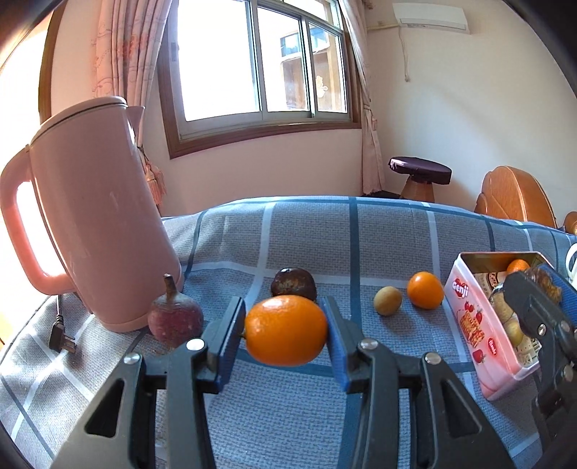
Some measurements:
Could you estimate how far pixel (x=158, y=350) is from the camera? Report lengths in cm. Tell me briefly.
From the viewpoint of this photo, pixel (x=158, y=350) is 17 centimeters away.
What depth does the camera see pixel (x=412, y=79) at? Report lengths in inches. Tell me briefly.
Along the camera's viewing axis, pixel (x=412, y=79) is 58 inches out.
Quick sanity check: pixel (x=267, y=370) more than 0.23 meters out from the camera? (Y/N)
N
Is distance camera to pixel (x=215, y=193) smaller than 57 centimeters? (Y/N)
N
